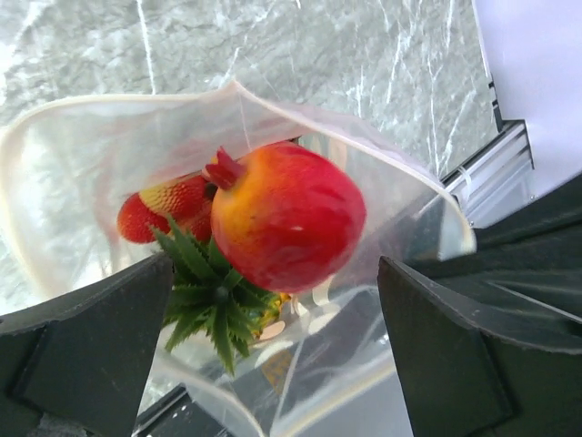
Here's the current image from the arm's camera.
The camera sees the point at column 204, row 81 at a depth of 33.2 centimeters.
A straight line from the point at column 20, row 250 to the point at column 479, row 96 would be 58.6 centimeters long.
The range from the camera to the point at column 109, row 401 is 9.8 centimeters.
The point at column 40, row 215 has a depth from the camera of 29.1 centimeters.
The range from the camera to the point at column 179, row 98 is 32.1 centimeters.
The range offset of the point at column 357, row 35 beyond the point at column 20, row 250 is 11.2 centimeters.
